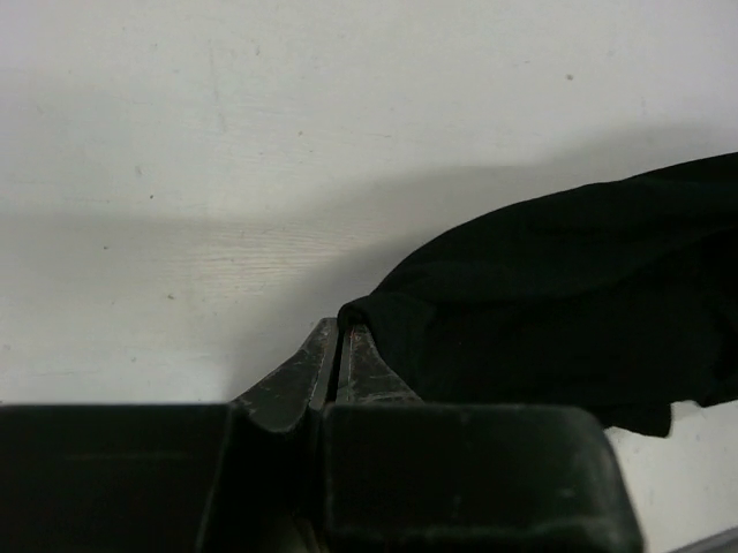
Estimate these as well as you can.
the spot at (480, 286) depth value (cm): 30.0
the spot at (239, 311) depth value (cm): 30.3
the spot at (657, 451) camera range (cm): 45.9
